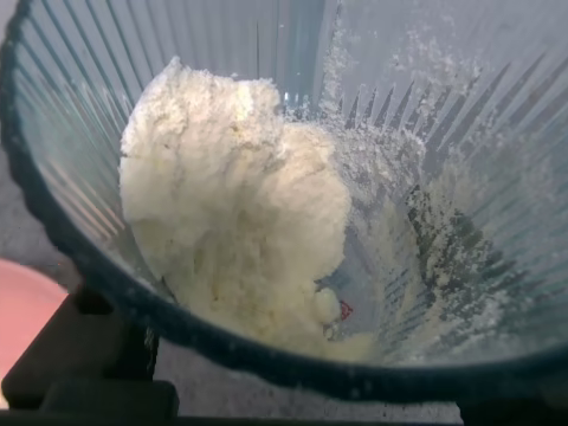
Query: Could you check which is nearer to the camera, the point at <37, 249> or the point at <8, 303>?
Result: the point at <8, 303>
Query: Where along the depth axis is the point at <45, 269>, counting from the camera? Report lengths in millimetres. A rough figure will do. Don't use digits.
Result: two hundred thirty millimetres
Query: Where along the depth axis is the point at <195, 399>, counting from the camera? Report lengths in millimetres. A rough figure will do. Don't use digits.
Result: two hundred two millimetres
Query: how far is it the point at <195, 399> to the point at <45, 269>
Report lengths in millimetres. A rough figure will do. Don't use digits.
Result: one hundred twenty-three millimetres
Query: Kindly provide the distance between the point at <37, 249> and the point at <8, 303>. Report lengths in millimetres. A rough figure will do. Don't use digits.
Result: ninety millimetres
